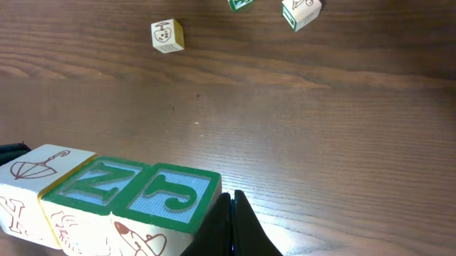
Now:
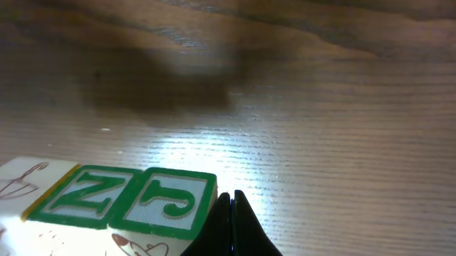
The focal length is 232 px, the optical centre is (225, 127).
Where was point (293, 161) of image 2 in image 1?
[295, 142]
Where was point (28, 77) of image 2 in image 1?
[164, 97]
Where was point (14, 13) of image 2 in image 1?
[166, 69]
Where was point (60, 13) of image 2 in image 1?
[185, 68]
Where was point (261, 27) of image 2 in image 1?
[277, 73]
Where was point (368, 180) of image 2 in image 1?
[340, 155]
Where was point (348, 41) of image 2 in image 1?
[319, 79]
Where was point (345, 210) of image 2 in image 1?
[328, 175]
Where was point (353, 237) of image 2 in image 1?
[336, 194]
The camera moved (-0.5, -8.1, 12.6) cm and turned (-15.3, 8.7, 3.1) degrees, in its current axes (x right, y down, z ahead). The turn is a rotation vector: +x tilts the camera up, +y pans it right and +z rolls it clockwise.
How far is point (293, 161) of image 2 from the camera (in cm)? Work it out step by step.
Match in image 1: (295, 142)
Lens distortion: small
Corrected for the turn = (295, 142) rotated by (15.3, -8.7, -3.1) degrees = (258, 77)
Shift in y = 77 - 161 = -84 px
Pixels from centre = 77 - 127 = -50 px
Depth = (focal length * move down - pixels from centre * move ahead) / shift = (232 * (-8.1) - (-50) * 12.6) / (-84) = (-1879.2 - (-630)) / (-84) = -1249.2 / (-84) = 14.9 cm
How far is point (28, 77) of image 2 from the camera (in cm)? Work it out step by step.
Match in image 1: (164, 97)
Lens distortion: small
Corrected for the turn = (164, 97) rotated by (15.3, -8.7, -3.1) degrees = (114, 31)
Shift in x = 114 - 28 = 86 px
Pixels from centre = 114 - 225 = -111 px
Depth = (focal length * move right - pixels from centre * move ahead) / shift = (232 * (-0.5) - (-111) * 12.6) / 86 = (-116 - (-1398.6)) / 86 = 1282.6 / 86 = 14.9 cm
